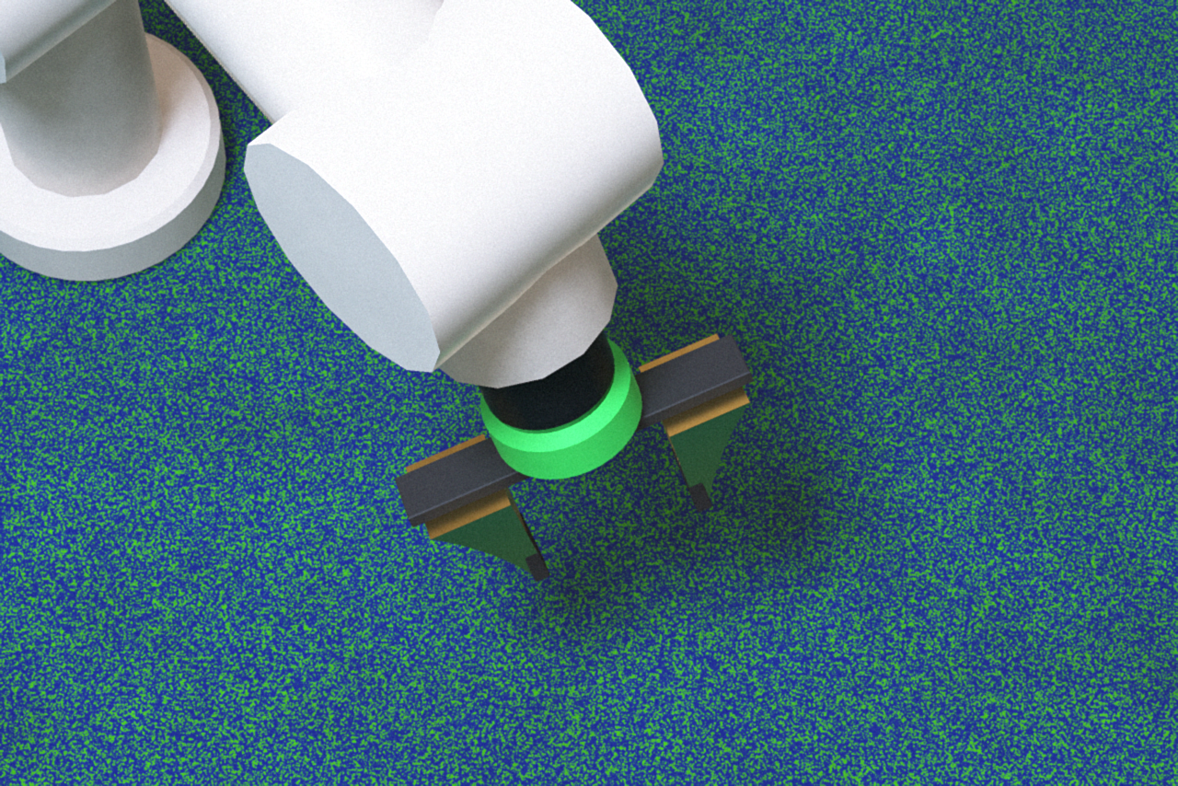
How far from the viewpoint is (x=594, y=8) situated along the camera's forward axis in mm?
1279

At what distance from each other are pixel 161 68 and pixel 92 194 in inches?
2.83

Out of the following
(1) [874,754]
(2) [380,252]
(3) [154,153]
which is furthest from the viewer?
(3) [154,153]

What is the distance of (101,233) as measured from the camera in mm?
1177

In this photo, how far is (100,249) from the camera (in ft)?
3.87

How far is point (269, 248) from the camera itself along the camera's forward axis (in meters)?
1.22

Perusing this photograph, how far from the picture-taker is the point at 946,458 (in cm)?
117.8

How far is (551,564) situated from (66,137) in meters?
0.28

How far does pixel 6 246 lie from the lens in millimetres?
1193

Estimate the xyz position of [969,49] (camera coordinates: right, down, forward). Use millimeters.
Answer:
(181, -163, 1275)

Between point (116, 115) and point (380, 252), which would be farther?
point (116, 115)

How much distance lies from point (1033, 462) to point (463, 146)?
0.44 metres

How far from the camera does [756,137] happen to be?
125.0cm

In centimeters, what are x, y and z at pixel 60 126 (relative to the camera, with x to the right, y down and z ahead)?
(-22.3, -11.3, 113.3)

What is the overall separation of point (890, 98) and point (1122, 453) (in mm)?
206

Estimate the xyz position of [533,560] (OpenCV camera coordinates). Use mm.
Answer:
(-21, 62, 998)

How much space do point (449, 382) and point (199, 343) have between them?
4.45 inches

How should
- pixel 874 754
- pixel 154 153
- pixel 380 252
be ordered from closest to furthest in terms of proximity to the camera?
1. pixel 380 252
2. pixel 874 754
3. pixel 154 153

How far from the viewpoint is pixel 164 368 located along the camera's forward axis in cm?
118.7

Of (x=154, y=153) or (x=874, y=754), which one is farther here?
(x=154, y=153)

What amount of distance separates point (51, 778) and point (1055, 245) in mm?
506

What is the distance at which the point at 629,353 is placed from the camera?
1.20 meters

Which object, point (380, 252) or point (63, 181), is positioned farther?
point (63, 181)
